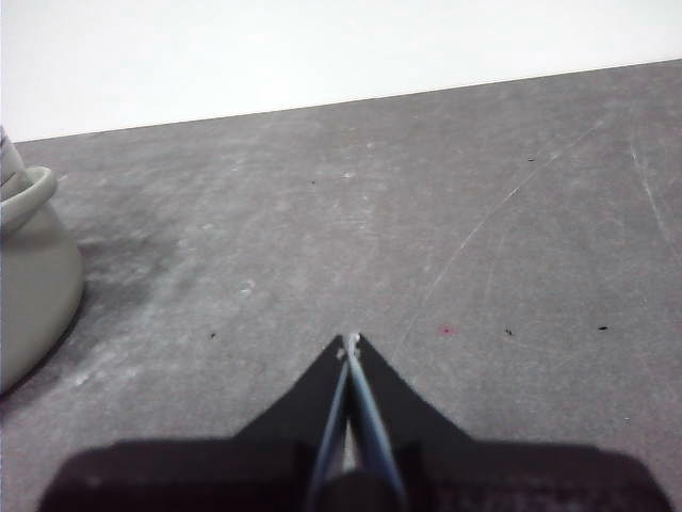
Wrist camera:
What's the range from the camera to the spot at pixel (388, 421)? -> 84 millimetres
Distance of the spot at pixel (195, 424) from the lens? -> 272 millimetres
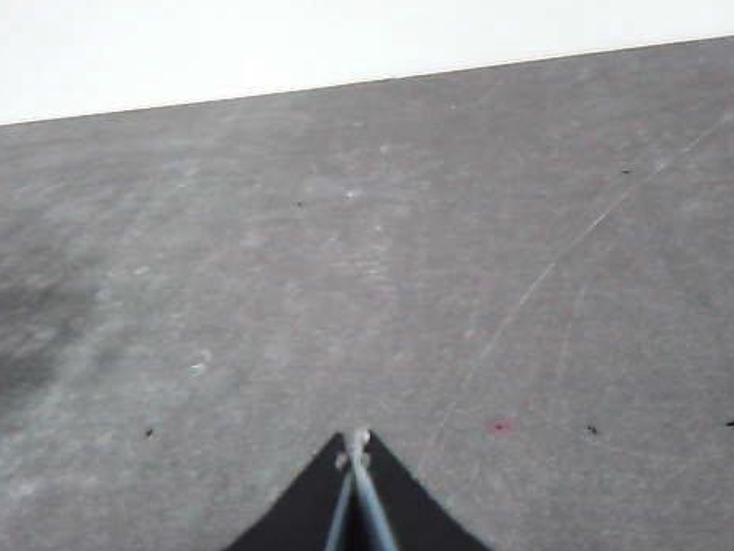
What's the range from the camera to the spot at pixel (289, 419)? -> 322 millimetres
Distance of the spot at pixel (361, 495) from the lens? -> 105 millimetres
